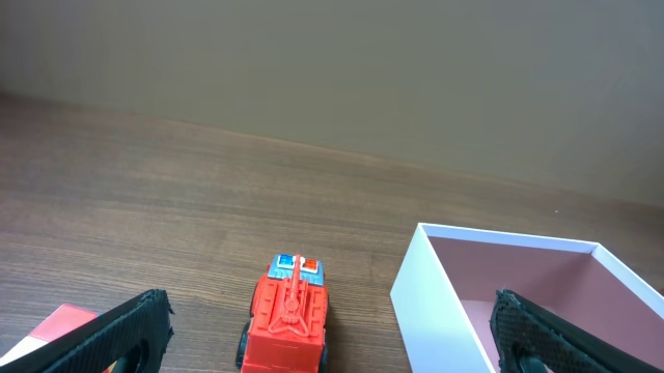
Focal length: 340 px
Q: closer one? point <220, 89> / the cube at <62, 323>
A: cube at <62, 323>
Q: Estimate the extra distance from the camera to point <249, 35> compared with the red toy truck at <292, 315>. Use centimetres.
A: 31.6
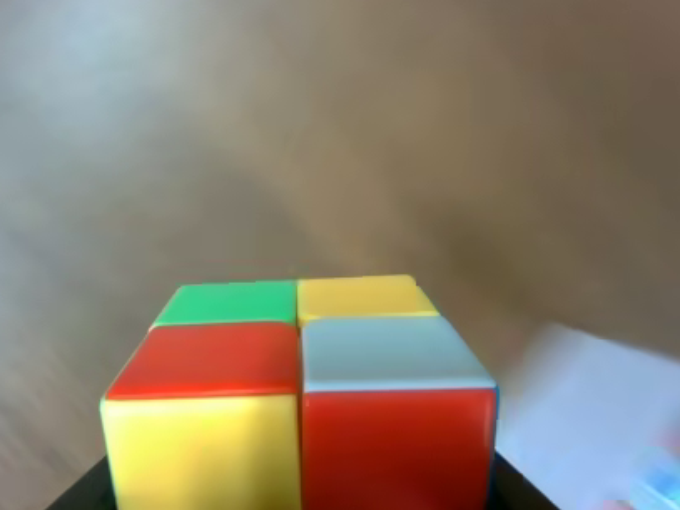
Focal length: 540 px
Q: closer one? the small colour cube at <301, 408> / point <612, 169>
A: small colour cube at <301, 408>
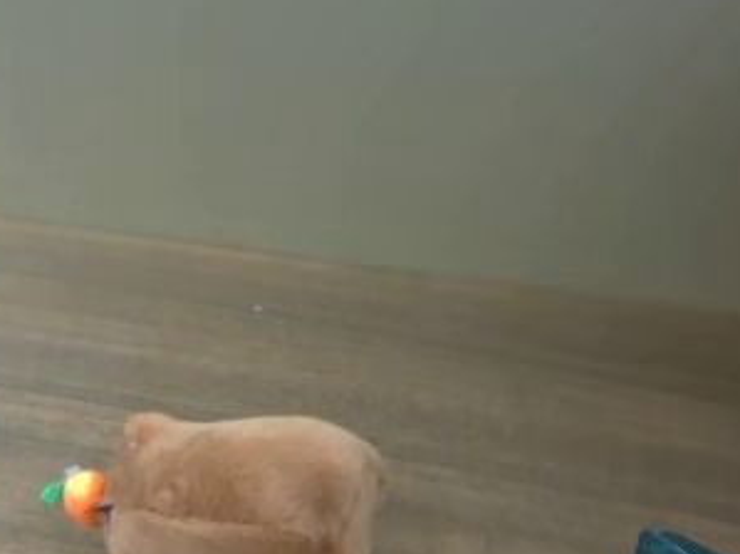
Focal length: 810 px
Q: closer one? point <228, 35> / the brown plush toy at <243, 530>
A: brown plush toy at <243, 530>
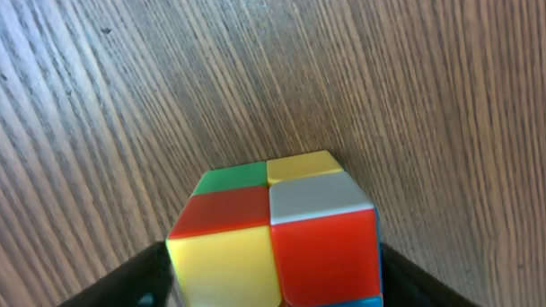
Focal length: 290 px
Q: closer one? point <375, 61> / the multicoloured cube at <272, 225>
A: multicoloured cube at <272, 225>
